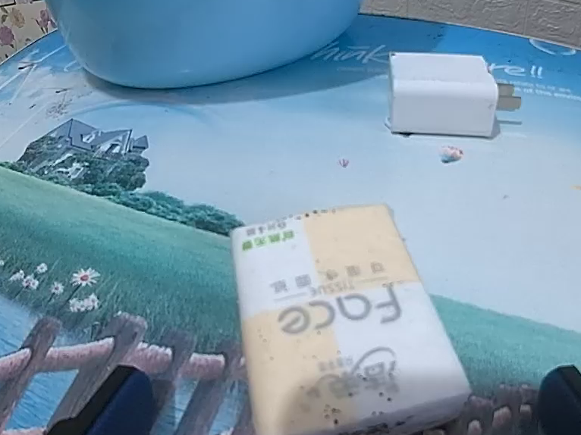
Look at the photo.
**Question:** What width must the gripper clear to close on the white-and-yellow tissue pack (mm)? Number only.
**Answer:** 45

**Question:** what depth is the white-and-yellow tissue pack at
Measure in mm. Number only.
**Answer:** 104

